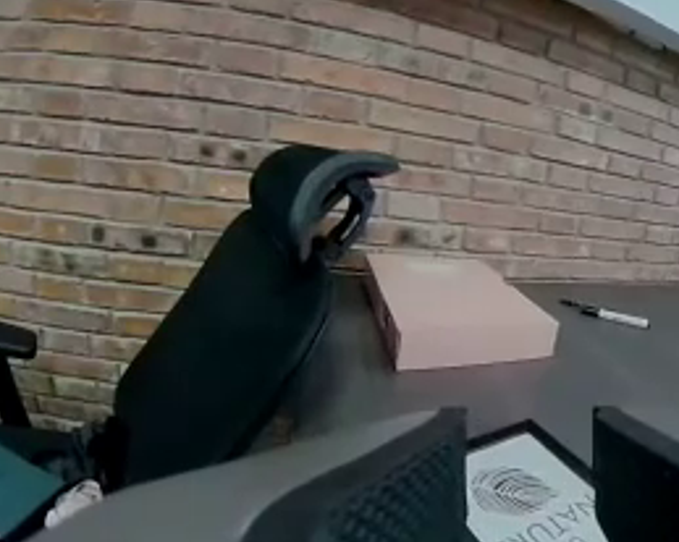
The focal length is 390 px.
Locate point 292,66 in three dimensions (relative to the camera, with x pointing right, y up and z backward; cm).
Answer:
(-10.9, 37.1, -72.8)

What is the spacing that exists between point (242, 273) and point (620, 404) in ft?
1.713

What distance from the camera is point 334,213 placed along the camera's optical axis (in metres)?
0.808

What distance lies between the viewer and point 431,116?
2.468 feet

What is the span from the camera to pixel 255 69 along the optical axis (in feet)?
2.397

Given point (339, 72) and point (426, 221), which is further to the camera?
point (426, 221)

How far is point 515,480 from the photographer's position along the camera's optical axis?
0.307 m

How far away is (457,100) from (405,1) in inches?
8.91

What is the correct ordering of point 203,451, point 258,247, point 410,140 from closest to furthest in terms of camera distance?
point 203,451
point 258,247
point 410,140

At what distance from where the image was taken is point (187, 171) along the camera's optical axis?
78.6 centimetres

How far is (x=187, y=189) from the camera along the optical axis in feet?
2.611

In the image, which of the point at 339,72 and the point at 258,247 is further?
the point at 339,72

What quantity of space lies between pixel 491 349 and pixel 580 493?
0.247 meters

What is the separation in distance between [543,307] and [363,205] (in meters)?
0.422

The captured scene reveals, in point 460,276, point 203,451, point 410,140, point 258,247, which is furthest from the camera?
point 410,140

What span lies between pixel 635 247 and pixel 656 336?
0.400 metres

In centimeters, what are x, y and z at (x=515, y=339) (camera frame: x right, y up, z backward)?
(23.1, -9.9, -50.5)

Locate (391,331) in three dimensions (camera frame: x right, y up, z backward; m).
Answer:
(0.064, -0.078, -0.519)

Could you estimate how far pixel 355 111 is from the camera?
0.751m

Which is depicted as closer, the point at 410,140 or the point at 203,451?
the point at 203,451

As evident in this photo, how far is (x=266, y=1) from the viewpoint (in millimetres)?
690

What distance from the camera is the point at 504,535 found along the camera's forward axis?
25.6 centimetres

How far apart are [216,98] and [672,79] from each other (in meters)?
1.087
